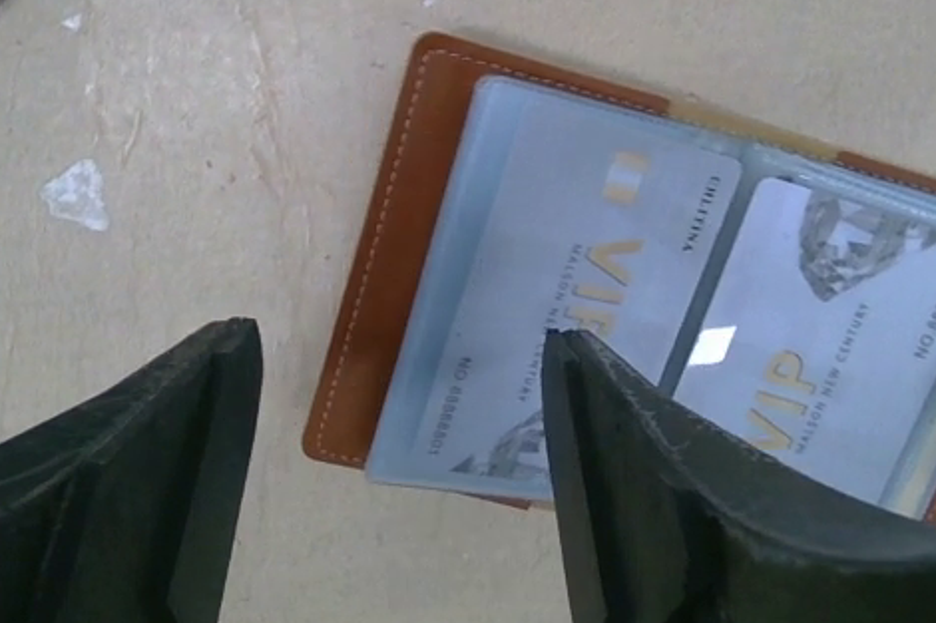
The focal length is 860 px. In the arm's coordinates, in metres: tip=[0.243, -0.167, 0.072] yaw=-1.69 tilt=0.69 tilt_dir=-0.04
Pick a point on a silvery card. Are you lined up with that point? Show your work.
Silvery card: at (845, 293)
Where the gripper would land if lowered vertically: (420, 287)
Offset right in the picture ≈ 0.094 m
Offset up in the picture ≈ -0.003 m
Picture right, in the arm's axes = (cos(yaw), sin(yaw)) = (cos(-1.69), sin(-1.69)) = (-0.119, -0.993)
Picture up, in the arm's axes = (-sin(yaw), cos(yaw)) = (0.993, -0.119)
Move = offset right × picture right + offset up × picture up = 0.094 × (-0.119, -0.993) + (-0.003) × (0.993, -0.119) = (-0.014, -0.093) m
Goal = tip + move = (0.243, -0.167) + (-0.014, -0.093) = (0.229, -0.260) m
Length of the move = √((-0.014)² + (-0.093)²) = 0.094 m
Lined up (within 0.02 m)? 0.094 ≥ 0.02, so no
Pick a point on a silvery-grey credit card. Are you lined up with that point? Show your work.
Silvery-grey credit card: at (588, 196)
Where the gripper would land if lowered vertically: (420, 287)
Offset right in the picture ≈ 0.036 m
Offset up in the picture ≈ 0.020 m
Picture right, in the arm's axes = (cos(yaw), sin(yaw)) = (cos(-1.69), sin(-1.69)) = (-0.119, -0.993)
Picture up, in the arm's axes = (-sin(yaw), cos(yaw)) = (0.993, -0.119)
Move = offset right × picture right + offset up × picture up = 0.036 × (-0.119, -0.993) + 0.020 × (0.993, -0.119) = (0.016, -0.038) m
Goal = tip + move = (0.243, -0.167) + (0.016, -0.038) = (0.259, -0.205) m
Length of the move = √(0.016² + (-0.038)²) = 0.041 m
Lined up (within 0.02 m)? 0.041 ≥ 0.02, so no
